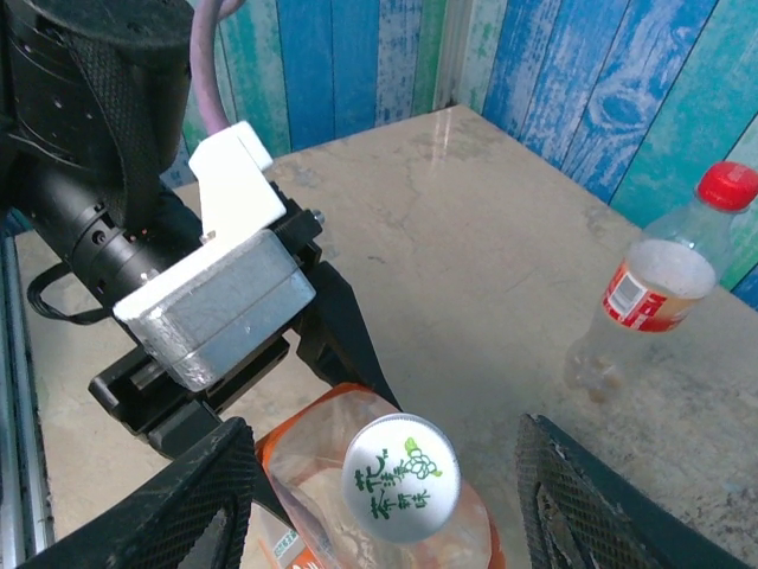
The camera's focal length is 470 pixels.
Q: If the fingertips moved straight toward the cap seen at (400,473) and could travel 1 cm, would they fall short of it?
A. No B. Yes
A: B.
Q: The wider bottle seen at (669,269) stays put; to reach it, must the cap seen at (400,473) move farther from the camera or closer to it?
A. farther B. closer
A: A.
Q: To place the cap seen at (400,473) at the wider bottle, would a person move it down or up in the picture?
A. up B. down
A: A.
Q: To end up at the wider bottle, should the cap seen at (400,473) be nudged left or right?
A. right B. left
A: A.
